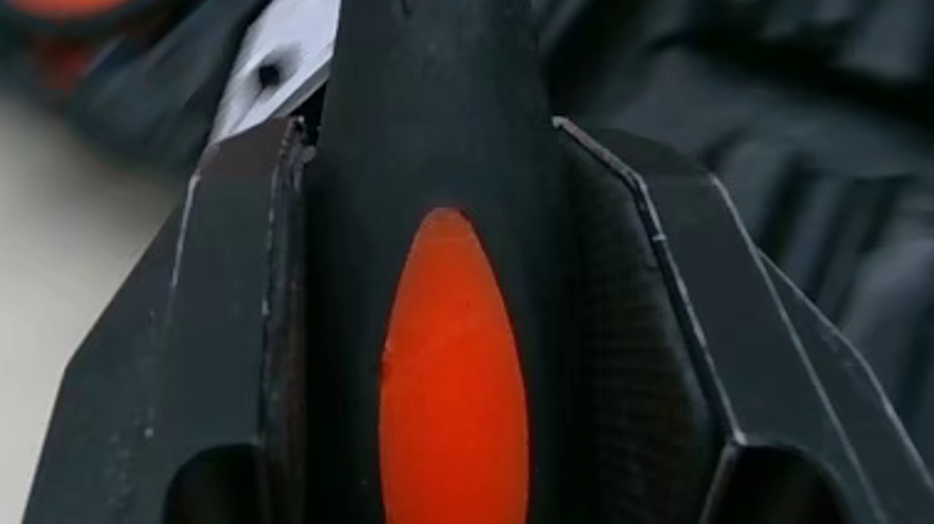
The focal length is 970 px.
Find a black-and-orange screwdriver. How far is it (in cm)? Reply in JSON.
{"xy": [443, 233], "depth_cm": 7.2}
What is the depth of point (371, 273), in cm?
7.2
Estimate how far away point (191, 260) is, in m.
0.066
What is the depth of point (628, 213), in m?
0.072
